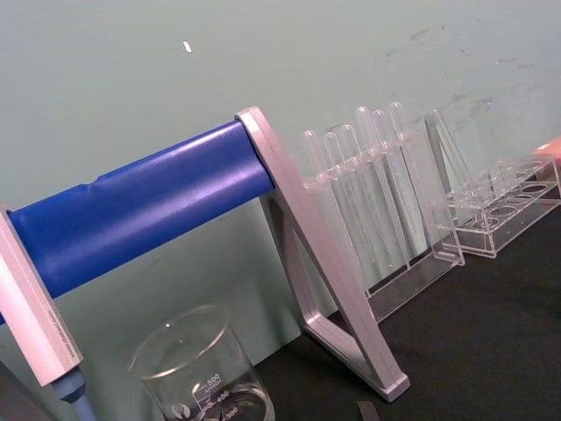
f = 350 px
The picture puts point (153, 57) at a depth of 0.414 m.
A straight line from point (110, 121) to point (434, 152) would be 0.495 m long.
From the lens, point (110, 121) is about 0.402 m away.
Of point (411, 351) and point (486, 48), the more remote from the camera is point (486, 48).
